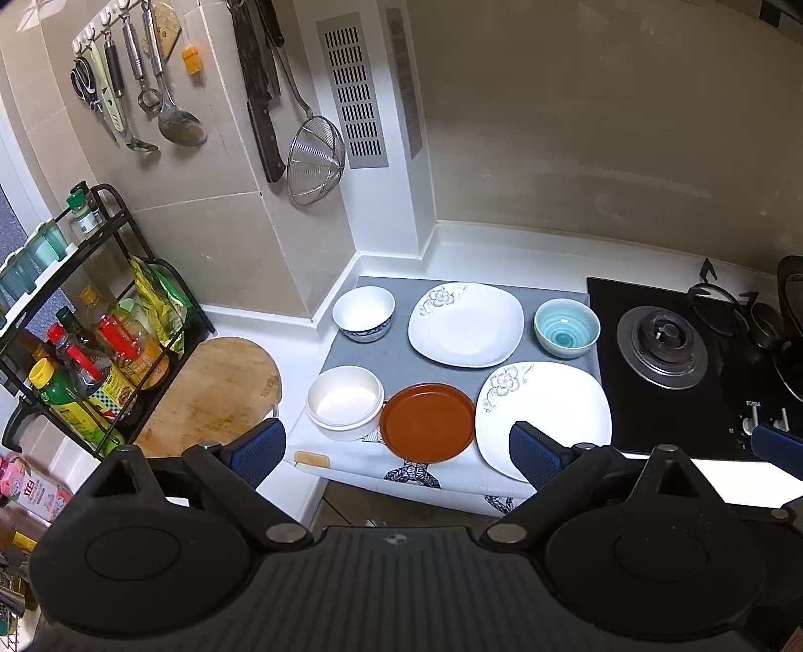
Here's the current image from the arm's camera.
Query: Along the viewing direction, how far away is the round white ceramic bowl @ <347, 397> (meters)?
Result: Roughly 0.627 meters.
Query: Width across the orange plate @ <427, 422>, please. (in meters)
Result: 0.145 meters
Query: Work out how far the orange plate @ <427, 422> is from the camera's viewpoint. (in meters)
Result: Around 0.584 meters.
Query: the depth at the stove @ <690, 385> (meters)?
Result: Roughly 0.543 meters from the viewpoint.
